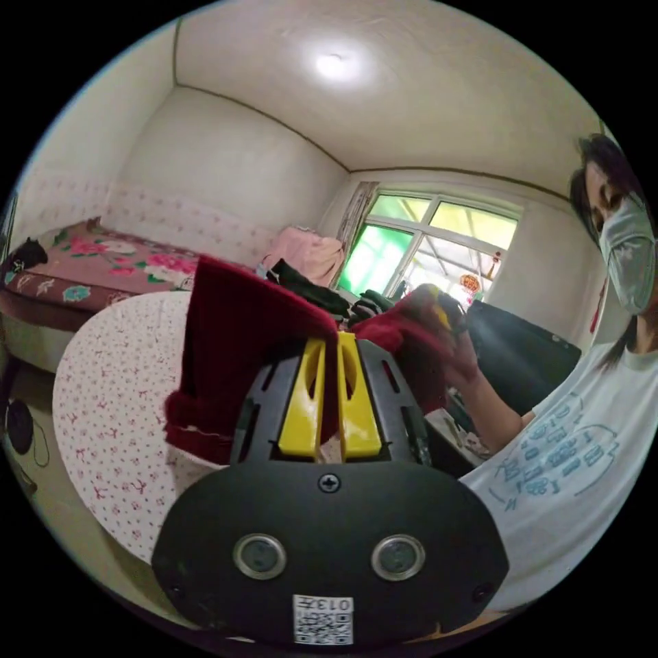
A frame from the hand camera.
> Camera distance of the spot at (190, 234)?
2.02 metres
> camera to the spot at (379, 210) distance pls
2.35 metres
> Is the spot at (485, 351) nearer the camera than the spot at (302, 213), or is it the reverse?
the spot at (485, 351)
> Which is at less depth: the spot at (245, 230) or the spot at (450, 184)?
the spot at (450, 184)
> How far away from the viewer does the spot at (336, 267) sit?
2.37 metres
